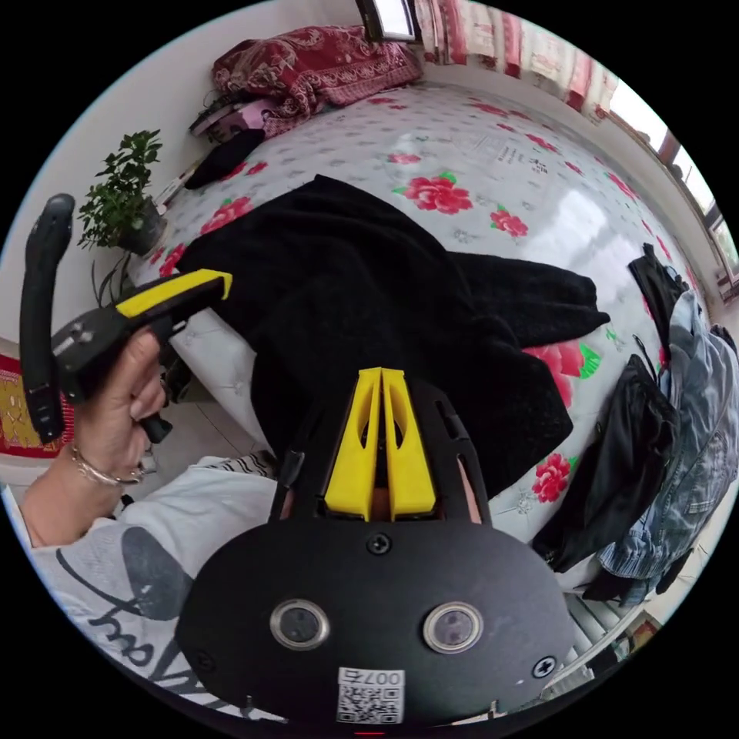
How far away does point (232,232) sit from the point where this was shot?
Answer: 0.419 m.
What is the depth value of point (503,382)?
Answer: 0.238 m.
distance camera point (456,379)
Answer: 0.281 m.
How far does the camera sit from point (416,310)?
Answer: 0.314 m.
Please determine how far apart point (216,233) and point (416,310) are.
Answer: 0.574 m.
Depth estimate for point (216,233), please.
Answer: 0.417 m.
